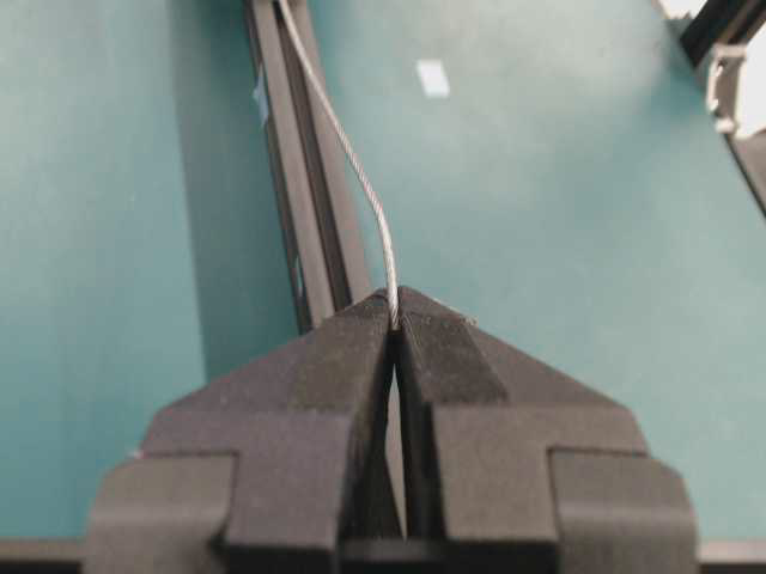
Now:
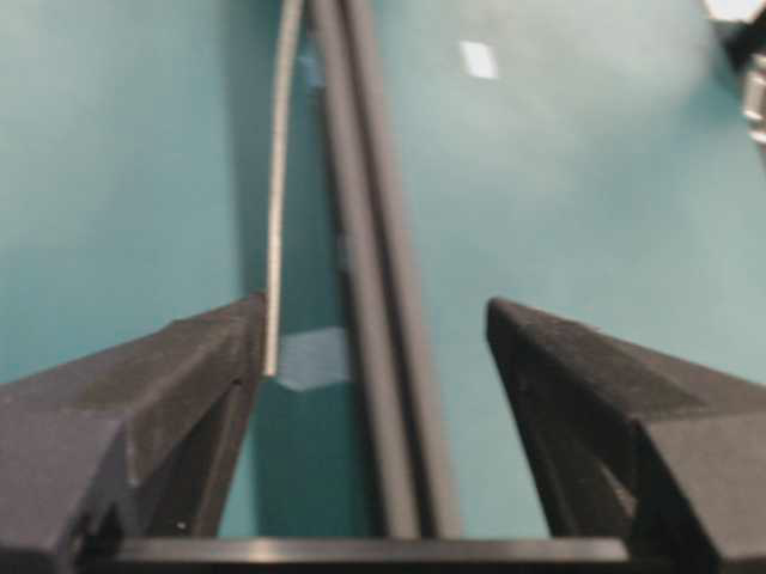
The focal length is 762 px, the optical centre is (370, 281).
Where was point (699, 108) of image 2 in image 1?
[661, 104]
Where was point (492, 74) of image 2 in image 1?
[447, 91]
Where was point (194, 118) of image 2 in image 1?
[148, 161]
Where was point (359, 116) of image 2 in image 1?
[308, 141]
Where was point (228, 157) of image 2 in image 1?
[184, 195]
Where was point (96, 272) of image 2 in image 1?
[56, 321]
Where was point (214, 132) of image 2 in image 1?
[169, 172]
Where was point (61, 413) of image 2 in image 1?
on the gripper
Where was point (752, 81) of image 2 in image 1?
[712, 74]
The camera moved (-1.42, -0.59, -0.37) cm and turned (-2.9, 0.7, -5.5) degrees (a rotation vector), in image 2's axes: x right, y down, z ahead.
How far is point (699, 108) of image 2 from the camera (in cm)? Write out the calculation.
Match in image 1: (661, 104)
Lens distortion: small
Corrected for the turn = (661, 104) rotated by (2.9, -0.7, 5.5) degrees = (671, 93)
Disparity in x = 671 - 699 = -28 px
Pixels from centre = 671 - 370 = 301 px
Depth = (focal length · move right - pixels from centre · move ahead) / disparity = (762 · (-1.42) - 301 · (-0.37)) / (-28) = (-1082.04 - (-111.37)) / (-28) = -970.67 / (-28) = 34.7 cm
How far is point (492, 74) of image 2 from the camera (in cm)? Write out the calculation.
Match in image 1: (447, 91)
Lens distortion: small
Corrected for the turn = (447, 91) rotated by (2.9, -0.7, 5.5) degrees = (459, 58)
Disparity in x = 459 - 492 = -33 px
Pixels from centre = 459 - 370 = 89 px
Depth = (focal length · move right - pixels from centre · move ahead) / disparity = (762 · (-1.42) - 89 · (-0.37)) / (-33) = (-1082.04 - (-32.93)) / (-33) = -1049.11 / (-33) = 31.8 cm
